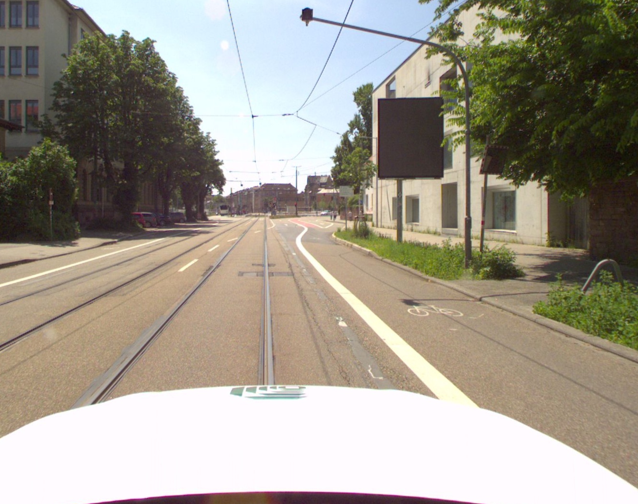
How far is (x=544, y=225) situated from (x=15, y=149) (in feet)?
120

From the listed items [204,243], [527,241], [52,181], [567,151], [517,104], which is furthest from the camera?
[52,181]

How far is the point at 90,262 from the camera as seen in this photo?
14438mm

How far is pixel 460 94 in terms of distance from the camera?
13405 mm

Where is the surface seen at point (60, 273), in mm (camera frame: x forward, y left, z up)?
(11856, 7033, -587)

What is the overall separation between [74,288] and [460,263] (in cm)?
928

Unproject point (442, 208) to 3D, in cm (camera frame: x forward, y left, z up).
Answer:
(2945, -728, 274)

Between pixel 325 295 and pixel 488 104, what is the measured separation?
258 inches

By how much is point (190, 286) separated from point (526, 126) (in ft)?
32.8

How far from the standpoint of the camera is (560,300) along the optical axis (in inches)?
297

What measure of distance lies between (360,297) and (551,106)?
20.8 ft

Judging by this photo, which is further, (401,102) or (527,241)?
(527,241)

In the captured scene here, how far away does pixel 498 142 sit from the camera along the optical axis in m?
13.5

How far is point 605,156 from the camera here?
38.3ft

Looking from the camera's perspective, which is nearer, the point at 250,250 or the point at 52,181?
the point at 250,250

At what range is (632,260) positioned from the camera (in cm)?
1254

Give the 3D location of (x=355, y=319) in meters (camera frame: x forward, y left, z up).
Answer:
(6.87, -0.46, -0.93)

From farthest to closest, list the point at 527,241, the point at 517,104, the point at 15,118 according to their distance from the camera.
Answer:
the point at 15,118 → the point at 527,241 → the point at 517,104

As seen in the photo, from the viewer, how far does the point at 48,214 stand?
22562 millimetres

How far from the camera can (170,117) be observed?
1298 inches

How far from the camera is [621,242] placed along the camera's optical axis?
12.8 metres

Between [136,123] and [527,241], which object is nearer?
[527,241]

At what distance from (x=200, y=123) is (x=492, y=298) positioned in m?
48.3
